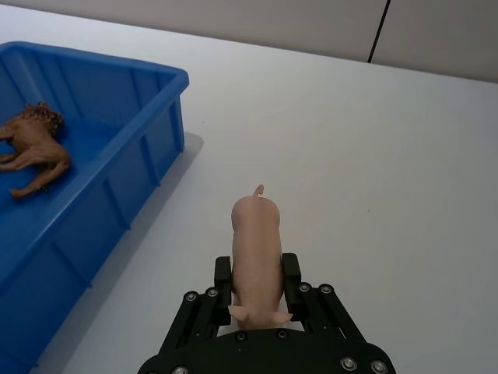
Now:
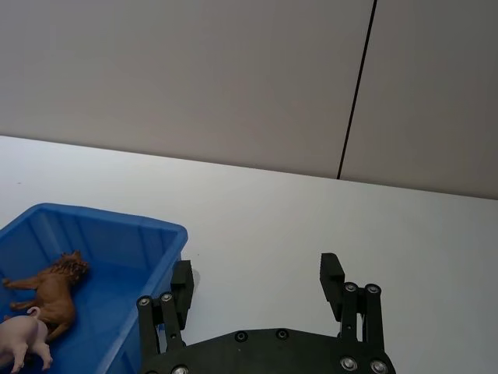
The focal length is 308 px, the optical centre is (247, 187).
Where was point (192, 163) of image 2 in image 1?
[201, 38]
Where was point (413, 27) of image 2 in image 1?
out of view
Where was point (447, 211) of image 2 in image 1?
[497, 102]
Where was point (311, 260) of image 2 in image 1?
[332, 136]
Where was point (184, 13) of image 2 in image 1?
out of view
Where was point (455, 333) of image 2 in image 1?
[495, 214]
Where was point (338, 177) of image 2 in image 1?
[369, 60]
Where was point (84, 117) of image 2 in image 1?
out of view
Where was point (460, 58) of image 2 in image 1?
out of view
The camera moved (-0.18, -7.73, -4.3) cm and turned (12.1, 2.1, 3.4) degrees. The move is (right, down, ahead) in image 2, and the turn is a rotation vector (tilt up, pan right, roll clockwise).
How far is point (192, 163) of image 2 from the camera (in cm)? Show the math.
In image 1: (201, 38)
Lens distortion: small
With the camera's turn undone = (201, 38) rotated by (-12.1, -2.1, -3.4) degrees = (187, 114)
Shift in y = 114 - 163 = -49 px
Pixels from centre = 114 - 187 = -73 px
Depth = (focal length · move down - pixels from centre · move ahead) / shift = (308 · (-7.73) - (-73) · (-4.3)) / (-49) = (-2380.84 - 313.9) / (-49) = -2694.74 / (-49) = 55.0 cm
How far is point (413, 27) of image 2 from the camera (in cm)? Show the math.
In image 1: out of view, so can't triangulate
Estimated depth ≈ 38.4 cm
